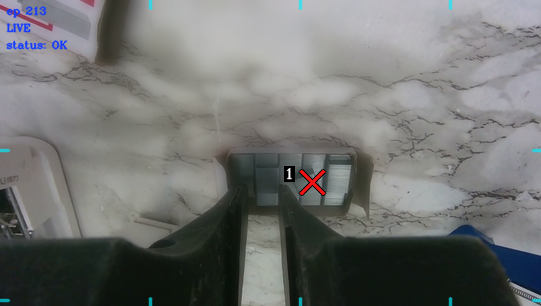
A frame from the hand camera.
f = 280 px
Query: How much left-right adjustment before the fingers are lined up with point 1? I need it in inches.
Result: Right 1in
